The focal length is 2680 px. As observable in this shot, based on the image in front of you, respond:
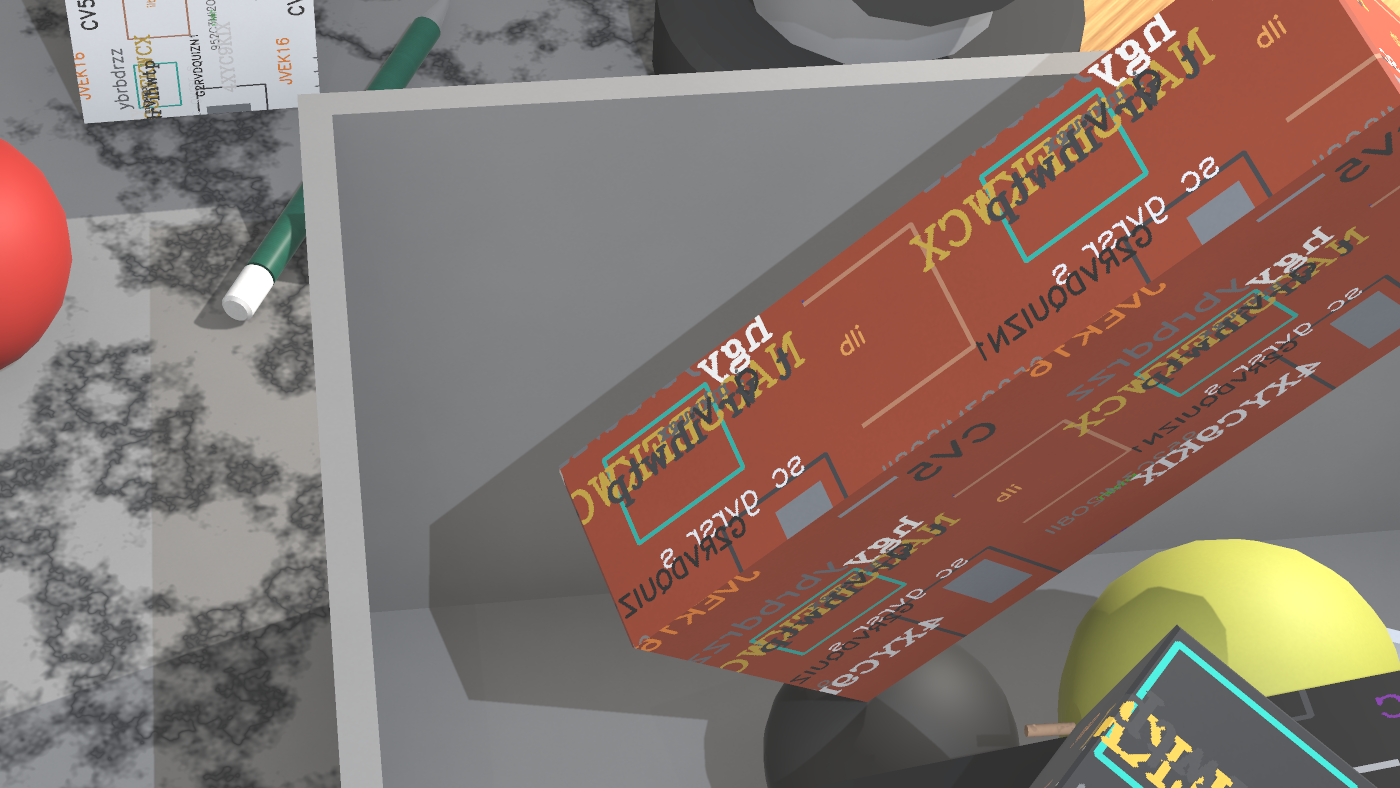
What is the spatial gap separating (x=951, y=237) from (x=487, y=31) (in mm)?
368

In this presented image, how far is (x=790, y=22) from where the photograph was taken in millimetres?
770

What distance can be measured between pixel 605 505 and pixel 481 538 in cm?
14.4

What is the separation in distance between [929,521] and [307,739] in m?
0.206

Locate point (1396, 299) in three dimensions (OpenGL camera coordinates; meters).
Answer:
(0.131, 0.018, -0.502)

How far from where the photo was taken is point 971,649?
67.1cm

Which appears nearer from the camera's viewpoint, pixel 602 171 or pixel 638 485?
pixel 638 485

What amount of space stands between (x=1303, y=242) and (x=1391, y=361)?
19.6cm

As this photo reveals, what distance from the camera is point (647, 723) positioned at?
2.136 ft

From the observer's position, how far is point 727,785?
640 millimetres

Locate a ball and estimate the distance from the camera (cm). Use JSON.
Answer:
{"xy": [887, 725], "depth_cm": 56.9}

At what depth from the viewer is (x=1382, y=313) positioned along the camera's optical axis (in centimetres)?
50.5

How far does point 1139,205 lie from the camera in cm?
46.2

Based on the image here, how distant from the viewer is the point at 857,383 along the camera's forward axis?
1.599ft

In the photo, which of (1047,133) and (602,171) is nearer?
(1047,133)

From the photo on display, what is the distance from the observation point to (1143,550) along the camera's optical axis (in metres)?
0.696

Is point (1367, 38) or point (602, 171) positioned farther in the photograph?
point (602, 171)

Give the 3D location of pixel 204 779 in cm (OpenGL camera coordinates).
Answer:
(-11.8, -9.2, -63.7)
